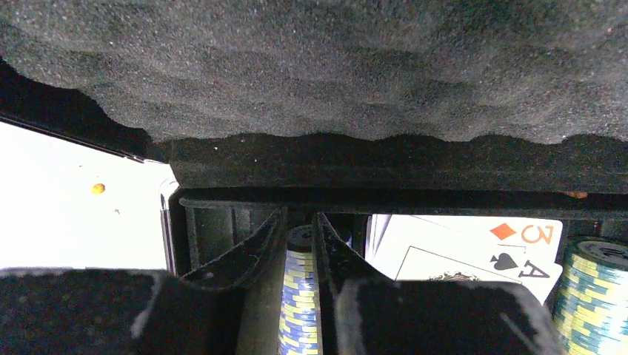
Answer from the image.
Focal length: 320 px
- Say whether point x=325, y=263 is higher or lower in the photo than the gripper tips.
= Lower.
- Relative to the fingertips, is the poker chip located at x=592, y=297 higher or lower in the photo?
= Lower.
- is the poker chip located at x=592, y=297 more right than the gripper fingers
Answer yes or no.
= Yes.
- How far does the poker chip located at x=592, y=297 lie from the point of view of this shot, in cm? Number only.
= 14.4
